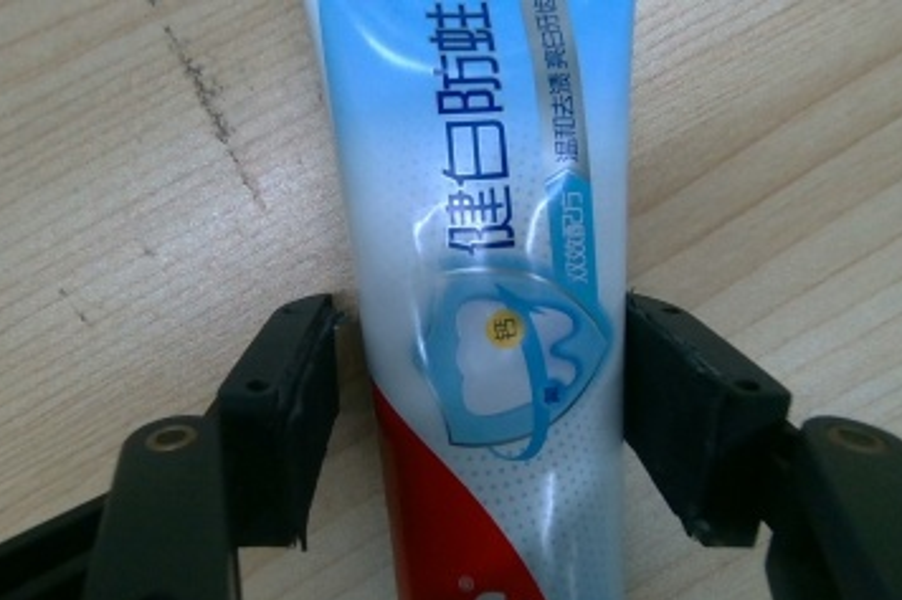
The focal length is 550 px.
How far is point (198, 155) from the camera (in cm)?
10.4
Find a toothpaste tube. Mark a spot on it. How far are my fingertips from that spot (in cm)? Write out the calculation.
Where the fingertips would meet: pixel (462, 340), depth ≈ 11.4 cm
Toothpaste tube: pixel (477, 87), depth ≈ 8.5 cm
Ahead = object depth - fingertip depth = 8.5 - 11.4 = -2.9 cm
Right of the fingertips ≈ 0.0 cm
Down from the fingertips ≈ -4.1 cm
Straight-line distance = √(ahead² + right² + down²) = √((-2.9)² + 0.0² + (-4.1)²) = 5.0 cm
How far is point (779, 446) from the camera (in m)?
0.065
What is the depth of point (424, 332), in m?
0.083
